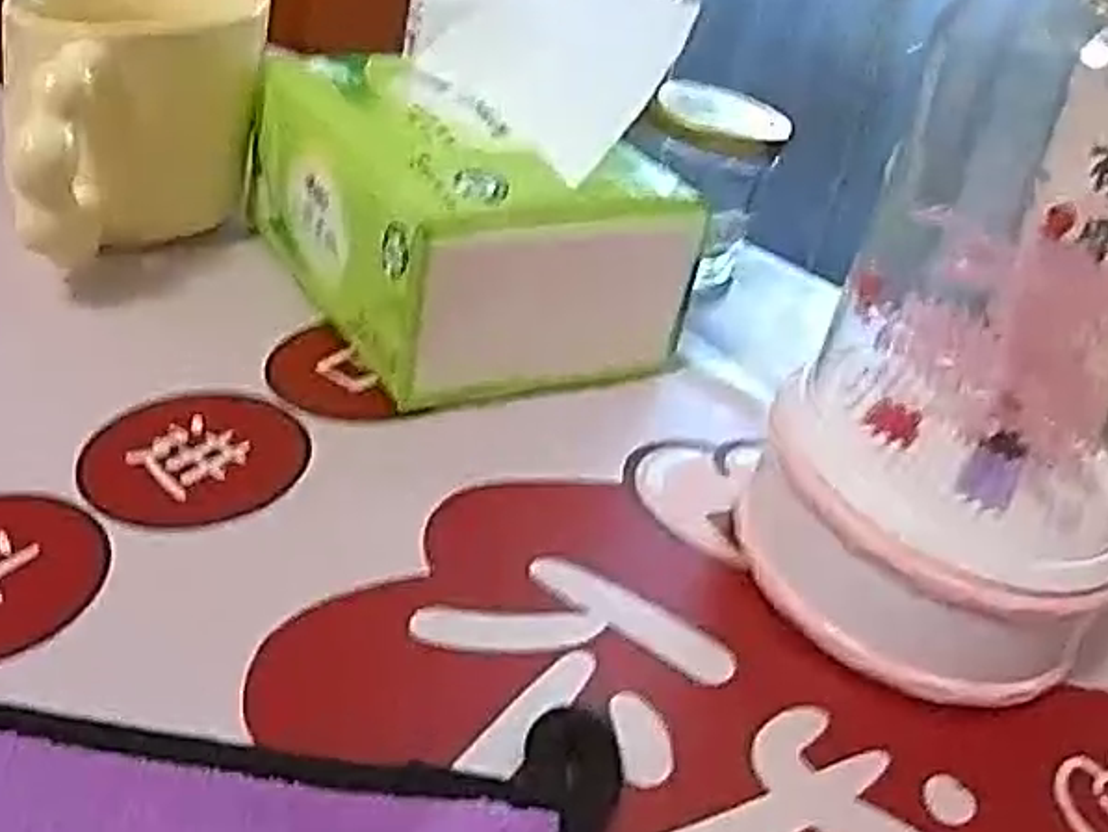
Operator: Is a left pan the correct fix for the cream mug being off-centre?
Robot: yes
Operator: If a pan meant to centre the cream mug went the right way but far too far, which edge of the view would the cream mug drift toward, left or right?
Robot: right
